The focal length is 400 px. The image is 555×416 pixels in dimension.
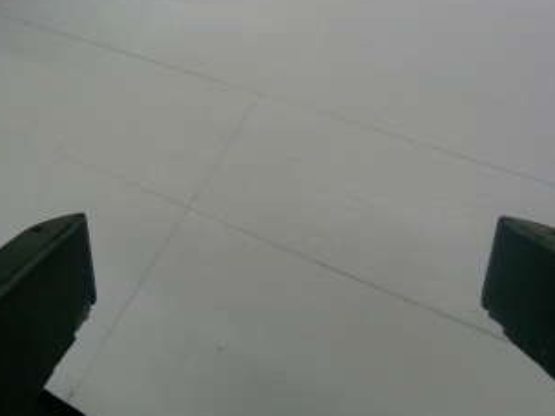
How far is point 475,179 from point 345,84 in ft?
0.322

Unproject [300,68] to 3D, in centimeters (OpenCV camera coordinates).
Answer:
(1.5, -9.5, 27.0)

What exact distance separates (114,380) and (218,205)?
0.331 feet

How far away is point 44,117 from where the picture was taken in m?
0.252

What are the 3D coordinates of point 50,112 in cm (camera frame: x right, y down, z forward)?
(-15.2, -6.4, 25.4)

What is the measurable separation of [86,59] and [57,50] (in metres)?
0.028

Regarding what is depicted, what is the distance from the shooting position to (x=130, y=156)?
0.777 feet

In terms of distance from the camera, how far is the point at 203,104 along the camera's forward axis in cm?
25.5

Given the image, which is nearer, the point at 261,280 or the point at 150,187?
the point at 261,280

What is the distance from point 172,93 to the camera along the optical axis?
260 millimetres

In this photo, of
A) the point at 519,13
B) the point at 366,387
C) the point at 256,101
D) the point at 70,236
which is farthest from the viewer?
the point at 519,13

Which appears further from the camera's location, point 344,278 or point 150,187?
point 150,187

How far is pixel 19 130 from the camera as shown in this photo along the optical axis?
247 millimetres

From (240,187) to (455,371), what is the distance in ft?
0.453

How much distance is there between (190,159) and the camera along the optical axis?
0.771 ft

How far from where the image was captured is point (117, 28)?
0.962 ft

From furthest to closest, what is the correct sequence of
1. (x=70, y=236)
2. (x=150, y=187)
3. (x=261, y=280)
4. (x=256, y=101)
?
(x=256, y=101) > (x=150, y=187) > (x=261, y=280) > (x=70, y=236)

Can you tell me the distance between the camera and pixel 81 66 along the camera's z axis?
27.4cm

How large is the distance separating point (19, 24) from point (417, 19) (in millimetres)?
305

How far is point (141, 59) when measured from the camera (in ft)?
0.908

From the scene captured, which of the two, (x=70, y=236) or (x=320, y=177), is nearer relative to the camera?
(x=70, y=236)

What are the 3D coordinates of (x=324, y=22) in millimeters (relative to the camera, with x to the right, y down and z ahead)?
(34, -135, 292)

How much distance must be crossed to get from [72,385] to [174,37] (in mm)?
237
